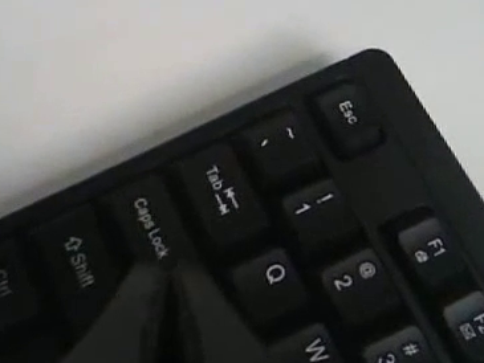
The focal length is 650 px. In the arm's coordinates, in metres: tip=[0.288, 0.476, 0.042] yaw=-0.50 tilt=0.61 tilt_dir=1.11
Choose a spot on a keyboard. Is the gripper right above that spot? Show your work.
Keyboard: at (324, 200)
Where the gripper would land: (167, 339)
Error right in the picture ≈ 0.038 m
Error up in the picture ≈ 0.033 m
Picture right, in the arm's axes = (cos(yaw), sin(yaw)) = (cos(-0.50), sin(-0.50)) = (0.878, -0.479)
Picture up, in the arm's axes = (-sin(yaw), cos(yaw)) = (0.479, 0.878)
Move = error right · picture right + error up · picture up = 0.038 · (0.878, -0.479) + 0.033 · (0.479, 0.878) = (0.049, 0.011) m
New position = tip + move = (0.288, 0.476) + (0.049, 0.011) = (0.337, 0.487) m
Distance to move = √(0.049² + 0.011²) = 0.050 m
Lined up (within 0.02 m)? 0.050 ≥ 0.02, so no
